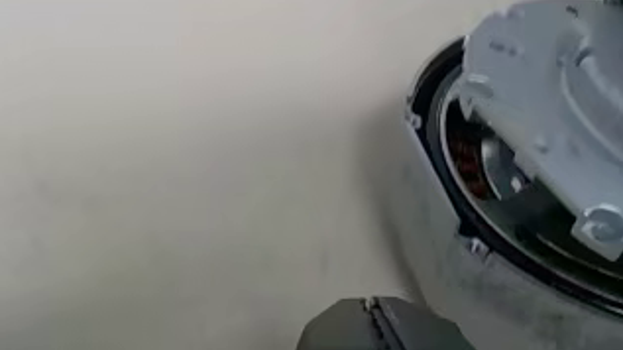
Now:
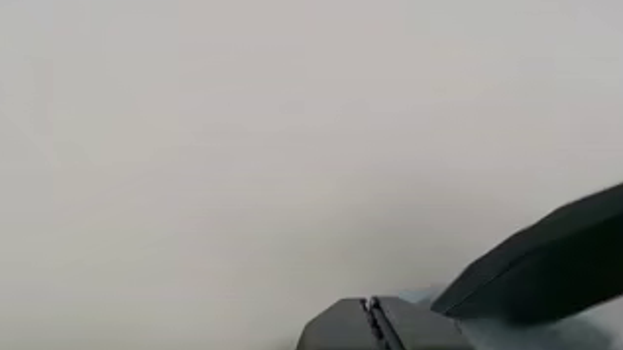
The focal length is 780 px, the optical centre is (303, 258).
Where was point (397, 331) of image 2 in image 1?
on the gripper
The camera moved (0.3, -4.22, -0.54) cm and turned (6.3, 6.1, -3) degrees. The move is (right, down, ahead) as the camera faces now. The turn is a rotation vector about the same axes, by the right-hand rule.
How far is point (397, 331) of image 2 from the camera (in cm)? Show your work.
In image 1: it moves with the camera, so can't triangulate
Estimated depth ≈ 7.9 cm
